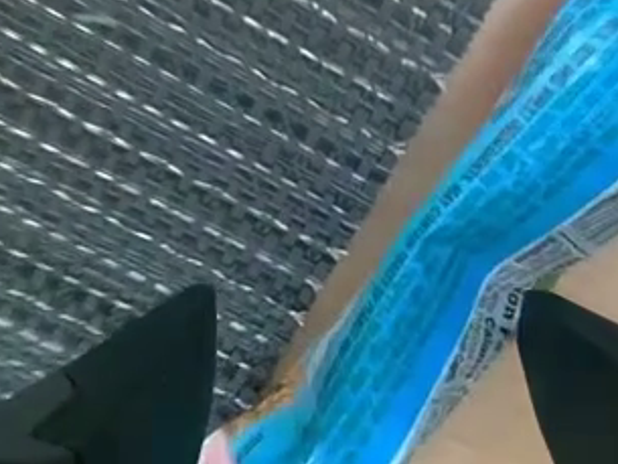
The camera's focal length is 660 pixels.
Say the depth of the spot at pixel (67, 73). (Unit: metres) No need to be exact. 0.11 m
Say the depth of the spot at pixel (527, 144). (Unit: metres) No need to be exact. 0.09 m
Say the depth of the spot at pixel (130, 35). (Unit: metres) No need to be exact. 0.11 m
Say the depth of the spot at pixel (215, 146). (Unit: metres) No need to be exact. 0.11 m
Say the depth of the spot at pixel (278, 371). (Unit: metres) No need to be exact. 0.13 m
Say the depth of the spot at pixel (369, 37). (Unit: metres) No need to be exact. 0.11 m
